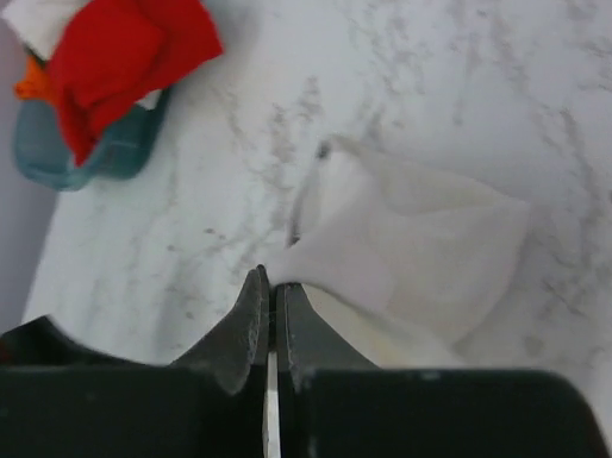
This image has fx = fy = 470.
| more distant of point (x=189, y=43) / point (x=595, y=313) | point (x=189, y=43) |
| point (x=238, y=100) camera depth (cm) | 51.2 |
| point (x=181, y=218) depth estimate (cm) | 52.6 |
